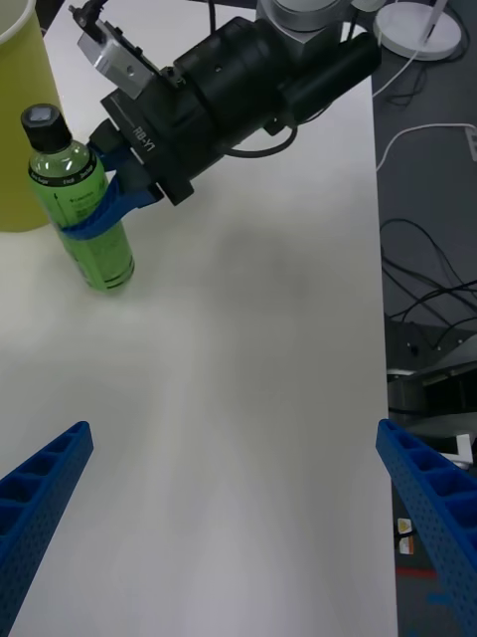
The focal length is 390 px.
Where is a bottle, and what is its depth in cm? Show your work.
Location: (83, 214)
Endpoints: (45, 210), (106, 180)
Apparent size = sqrt((106 - 45)^2 + (210 - 180)^2) = 68 px
Real size ≈ 6.0 cm
Depth = focal length * real size / apparent size = 390 * 6.0 / 68 = 34.4 cm
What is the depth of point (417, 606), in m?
0.913
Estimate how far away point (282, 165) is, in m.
0.555
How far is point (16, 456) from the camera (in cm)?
38.2
